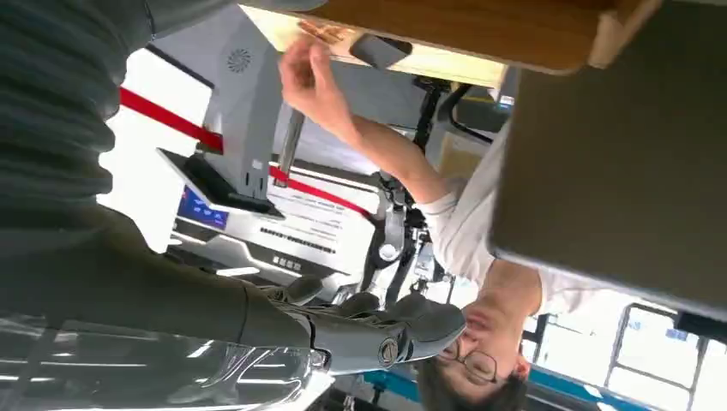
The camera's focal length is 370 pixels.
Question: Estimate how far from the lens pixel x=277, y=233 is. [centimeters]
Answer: About 798.7 centimeters

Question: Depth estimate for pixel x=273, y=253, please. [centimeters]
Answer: About 801.3 centimeters

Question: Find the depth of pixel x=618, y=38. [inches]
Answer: About 5.0 inches

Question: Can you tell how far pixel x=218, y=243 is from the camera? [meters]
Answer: About 8.322 meters

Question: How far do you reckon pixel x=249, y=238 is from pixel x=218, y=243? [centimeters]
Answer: About 77.4 centimeters

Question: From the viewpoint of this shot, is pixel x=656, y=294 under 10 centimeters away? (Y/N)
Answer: N

